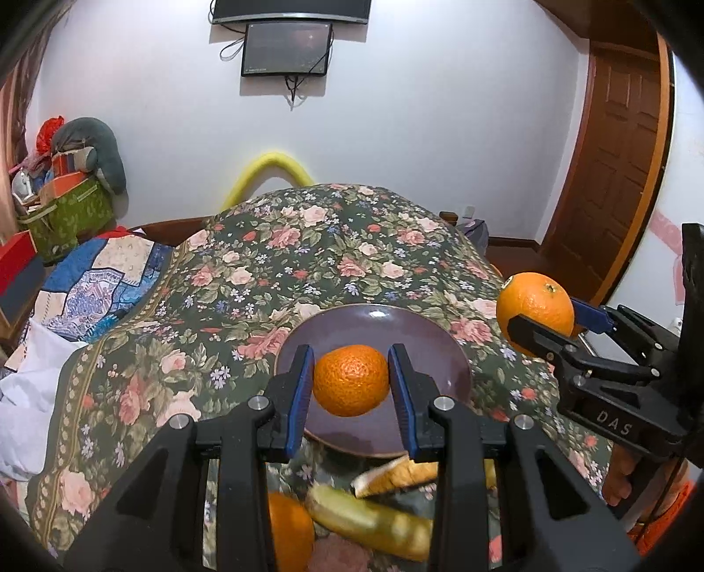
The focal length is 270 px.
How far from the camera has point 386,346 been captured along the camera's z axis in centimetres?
29.0

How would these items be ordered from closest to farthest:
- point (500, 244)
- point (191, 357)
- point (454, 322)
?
point (191, 357), point (454, 322), point (500, 244)

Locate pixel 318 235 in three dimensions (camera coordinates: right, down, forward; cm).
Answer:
(-6.2, -8.9, 48.9)

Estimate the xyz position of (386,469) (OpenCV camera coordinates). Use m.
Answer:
(0.023, 0.124, 0.149)

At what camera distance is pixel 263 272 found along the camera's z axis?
1.395 ft

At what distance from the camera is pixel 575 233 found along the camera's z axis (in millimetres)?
1504

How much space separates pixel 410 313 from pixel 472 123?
149.1 cm

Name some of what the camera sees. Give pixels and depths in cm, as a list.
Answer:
- flowered bedspread (352, 247): 48.7 cm
- purple plate (444, 348): 27.6 cm
- small mandarin (351, 379): 10.3 cm

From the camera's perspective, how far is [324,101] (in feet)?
3.546

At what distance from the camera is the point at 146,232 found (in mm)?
685

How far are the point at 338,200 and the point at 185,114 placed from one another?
107.4 cm

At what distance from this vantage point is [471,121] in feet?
4.131

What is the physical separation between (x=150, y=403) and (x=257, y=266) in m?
0.293

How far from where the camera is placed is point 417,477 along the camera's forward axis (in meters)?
0.139

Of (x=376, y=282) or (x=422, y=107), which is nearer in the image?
(x=376, y=282)

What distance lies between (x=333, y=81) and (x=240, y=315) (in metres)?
1.212

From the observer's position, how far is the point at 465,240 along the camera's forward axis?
0.607 metres

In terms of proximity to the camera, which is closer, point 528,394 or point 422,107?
point 528,394
